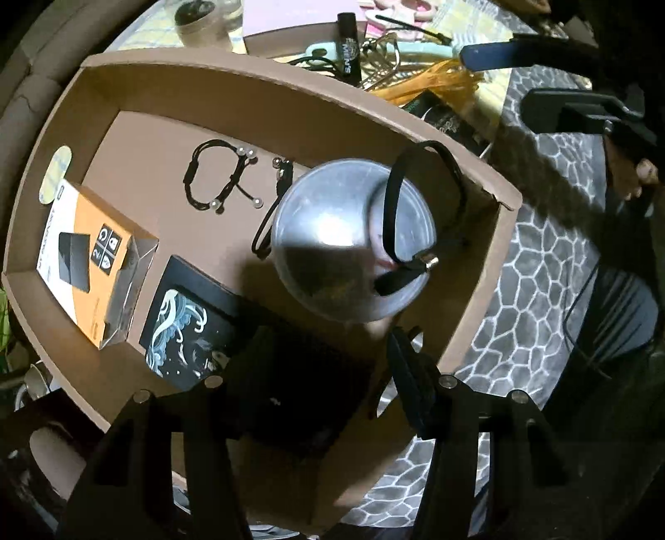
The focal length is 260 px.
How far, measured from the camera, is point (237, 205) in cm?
19.0

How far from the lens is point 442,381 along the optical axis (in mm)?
74

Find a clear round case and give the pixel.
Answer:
(353, 245)

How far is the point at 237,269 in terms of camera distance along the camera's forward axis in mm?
191

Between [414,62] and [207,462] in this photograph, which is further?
[414,62]

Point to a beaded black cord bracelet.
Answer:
(216, 183)

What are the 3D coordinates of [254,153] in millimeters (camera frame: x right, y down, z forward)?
(-62, -94, 189)

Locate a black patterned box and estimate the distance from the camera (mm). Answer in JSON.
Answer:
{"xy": [187, 320], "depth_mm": 168}

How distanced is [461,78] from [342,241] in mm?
232

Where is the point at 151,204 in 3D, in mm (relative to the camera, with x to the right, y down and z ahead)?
(-163, -57, 187)

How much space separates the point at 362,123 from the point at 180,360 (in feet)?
0.672

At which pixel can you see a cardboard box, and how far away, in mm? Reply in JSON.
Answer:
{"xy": [478, 175], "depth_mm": 103}

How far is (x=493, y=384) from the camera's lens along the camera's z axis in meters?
0.203

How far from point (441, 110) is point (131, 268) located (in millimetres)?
288

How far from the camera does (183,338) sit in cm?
16.8

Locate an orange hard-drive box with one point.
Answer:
[83,254]

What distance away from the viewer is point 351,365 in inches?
7.39

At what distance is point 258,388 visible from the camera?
78 mm

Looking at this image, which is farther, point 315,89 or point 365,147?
point 365,147

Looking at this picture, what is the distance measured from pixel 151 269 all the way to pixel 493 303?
1.026ft

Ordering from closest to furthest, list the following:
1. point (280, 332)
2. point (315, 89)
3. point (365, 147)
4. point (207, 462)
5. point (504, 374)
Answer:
point (207, 462), point (315, 89), point (365, 147), point (280, 332), point (504, 374)

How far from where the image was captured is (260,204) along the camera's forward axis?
0.626 ft
